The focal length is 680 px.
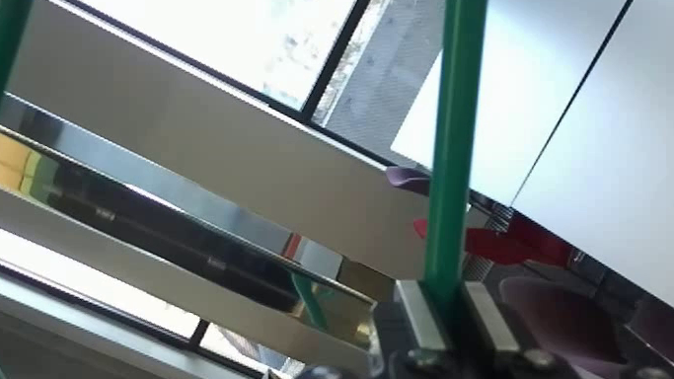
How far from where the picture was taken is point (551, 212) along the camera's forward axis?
58.77 inches

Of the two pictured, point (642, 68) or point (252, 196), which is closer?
point (642, 68)

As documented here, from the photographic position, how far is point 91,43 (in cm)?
308.5

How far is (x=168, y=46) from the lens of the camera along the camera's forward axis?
332.8 cm

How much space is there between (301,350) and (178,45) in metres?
1.653

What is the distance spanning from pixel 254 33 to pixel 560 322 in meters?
2.430

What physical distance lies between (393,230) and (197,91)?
116.8 cm

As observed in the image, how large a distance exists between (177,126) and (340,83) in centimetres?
85.9

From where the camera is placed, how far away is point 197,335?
11.950 ft

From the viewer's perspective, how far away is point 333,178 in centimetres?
333.2

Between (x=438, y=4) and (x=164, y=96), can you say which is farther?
(x=438, y=4)

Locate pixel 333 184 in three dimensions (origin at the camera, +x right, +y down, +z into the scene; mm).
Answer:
(-22, -23, 3334)

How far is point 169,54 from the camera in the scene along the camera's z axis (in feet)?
10.871

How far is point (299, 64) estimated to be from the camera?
3442mm

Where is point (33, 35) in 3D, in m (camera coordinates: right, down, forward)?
(-1.365, -0.689, 3.042)

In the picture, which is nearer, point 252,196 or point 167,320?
point 252,196

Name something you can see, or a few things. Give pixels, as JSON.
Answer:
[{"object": "hanger", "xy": [460, 108]}]

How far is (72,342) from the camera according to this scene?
10.698 ft
